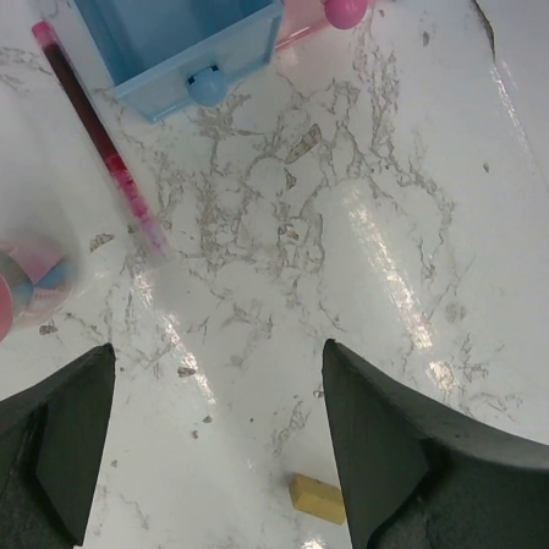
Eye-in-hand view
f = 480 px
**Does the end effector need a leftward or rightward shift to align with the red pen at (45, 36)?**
left

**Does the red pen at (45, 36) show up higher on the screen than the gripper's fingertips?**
yes

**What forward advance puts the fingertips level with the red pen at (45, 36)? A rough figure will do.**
18 cm

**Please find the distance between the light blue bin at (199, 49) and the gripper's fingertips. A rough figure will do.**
12 cm

